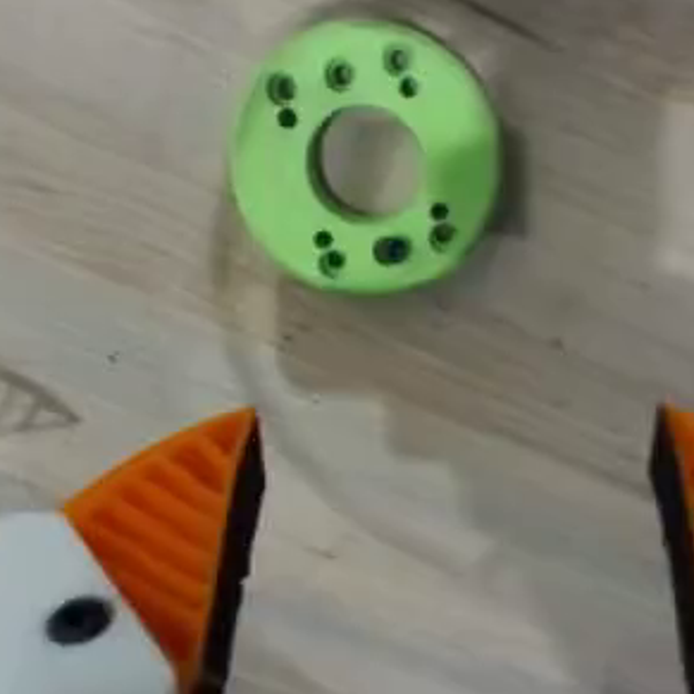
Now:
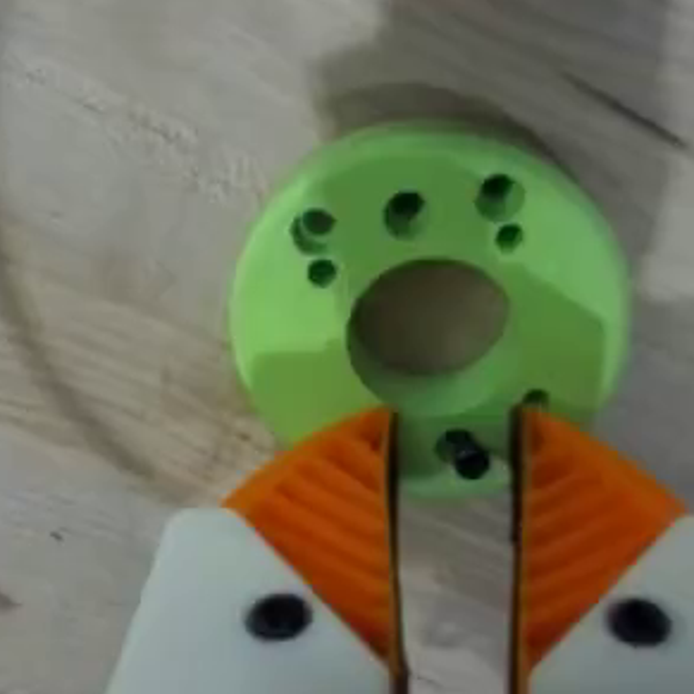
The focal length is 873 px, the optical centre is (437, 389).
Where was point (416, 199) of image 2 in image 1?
[348, 69]
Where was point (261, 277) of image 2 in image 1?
[248, 123]
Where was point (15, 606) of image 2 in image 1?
[79, 422]
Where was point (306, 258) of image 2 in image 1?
[276, 108]
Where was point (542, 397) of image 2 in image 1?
[443, 210]
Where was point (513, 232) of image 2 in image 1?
[411, 83]
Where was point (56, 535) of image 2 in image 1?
[112, 358]
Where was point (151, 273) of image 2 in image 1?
[180, 145]
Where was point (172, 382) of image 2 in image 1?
[194, 228]
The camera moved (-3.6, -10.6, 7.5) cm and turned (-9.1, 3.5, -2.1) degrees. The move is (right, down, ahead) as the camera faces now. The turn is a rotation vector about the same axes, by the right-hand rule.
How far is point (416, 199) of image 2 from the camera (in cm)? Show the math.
Same point in image 1: (348, 69)
Lens distortion: small
Corrected for the turn = (348, 69) rotated by (9.1, -3.5, 2.1) degrees = (300, -107)
Disparity in y = -107 - 199 = -306 px
Pixels from centre = -107 - 389 = -496 px
Depth = (focal length * move down - pixels from centre * move ahead) / disparity = (873 * (-10.6) - (-496) * 7.5) / (-306) = (-9253.8 - (-3720)) / (-306) = -5533.8 / (-306) = 18.1 cm
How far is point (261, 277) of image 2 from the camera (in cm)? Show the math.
Same point in image 1: (248, 123)
Lens distortion: small
Corrected for the turn = (248, 123) rotated by (9.1, -3.5, 2.1) degrees = (190, -52)
Disparity in y = -52 - 277 = -329 px
Pixels from centre = -52 - 389 = -441 px
Depth = (focal length * move down - pixels from centre * move ahead) / disparity = (873 * (-10.6) - (-441) * 7.5) / (-329) = (-9253.8 - (-3307.5)) / (-329) = -5946.3 / (-329) = 18.1 cm
